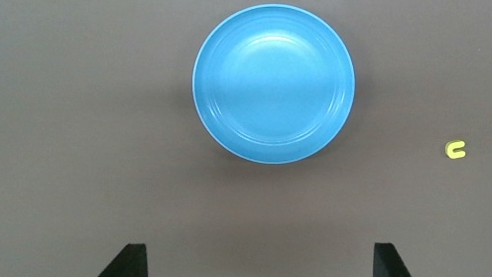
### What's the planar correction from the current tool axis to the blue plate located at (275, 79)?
left 0.003 meters; up 0.067 meters

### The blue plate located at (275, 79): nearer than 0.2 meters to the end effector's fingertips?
no

